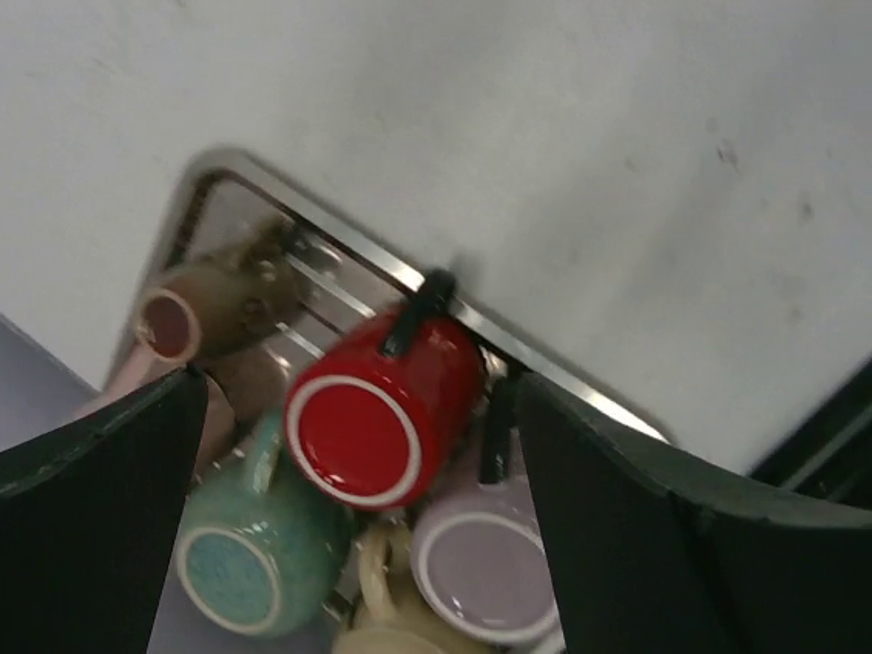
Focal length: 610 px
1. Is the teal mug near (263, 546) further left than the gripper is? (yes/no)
Yes
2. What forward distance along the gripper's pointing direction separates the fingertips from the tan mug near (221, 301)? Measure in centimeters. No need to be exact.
About 13 centimeters, forward only.
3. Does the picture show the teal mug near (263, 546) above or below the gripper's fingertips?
The teal mug near (263, 546) appears below the gripper's fingertips in the picture.
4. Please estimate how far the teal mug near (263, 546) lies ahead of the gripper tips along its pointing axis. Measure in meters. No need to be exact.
Close to 0.03 meters.
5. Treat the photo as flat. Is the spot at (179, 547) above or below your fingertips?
The spot at (179, 547) appears below the fingertips in the photo.
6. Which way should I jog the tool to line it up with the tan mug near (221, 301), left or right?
From what I can see, left.
